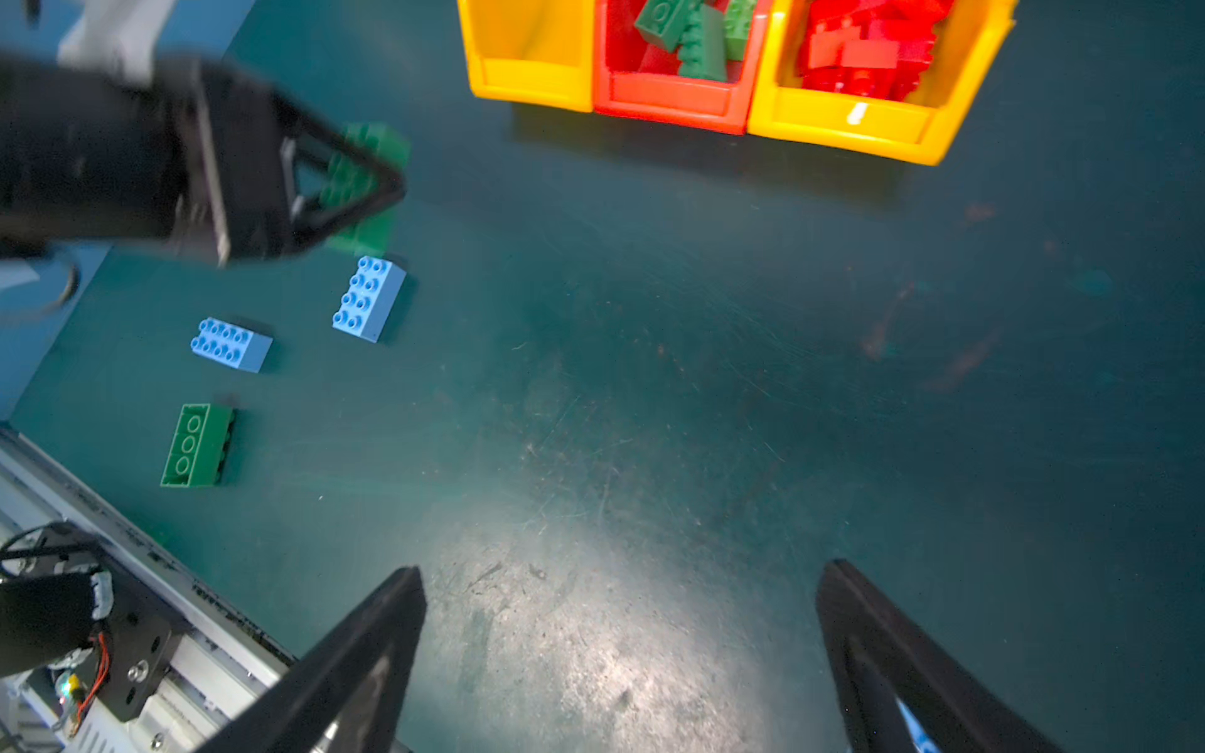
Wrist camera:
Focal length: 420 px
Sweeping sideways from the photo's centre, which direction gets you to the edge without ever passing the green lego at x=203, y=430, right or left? right
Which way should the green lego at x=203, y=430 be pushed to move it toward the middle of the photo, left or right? right
